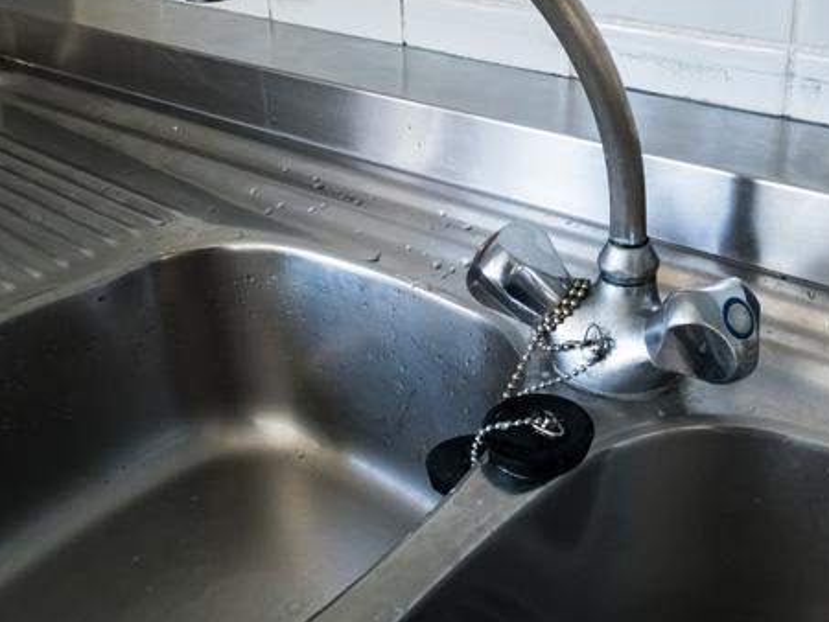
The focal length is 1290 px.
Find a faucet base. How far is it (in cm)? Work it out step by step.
Location: (623, 337)
Opposite edges: (610, 396), (647, 247)
Span in the image = sqrt((647 - 610)^2 + (396 - 247)^2) = 154 px
Real span ≈ 7.2 cm
Depth = focal length * real span / span in the image = 1290 * 7.2 / 154 = 60.3 cm
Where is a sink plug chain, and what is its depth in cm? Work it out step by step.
Location: (524, 361)
Opposite edges: (474, 464), (588, 280)
Span in the image = sqrt((588 - 474)^2 + (464 - 280)^2) = 216 px
Real span ≈ 10.4 cm
Depth = focal length * real span / span in the image = 1290 * 10.4 / 216 = 62.1 cm
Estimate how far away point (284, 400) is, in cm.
80.1
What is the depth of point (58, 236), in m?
0.78
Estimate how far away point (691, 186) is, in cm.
70.0
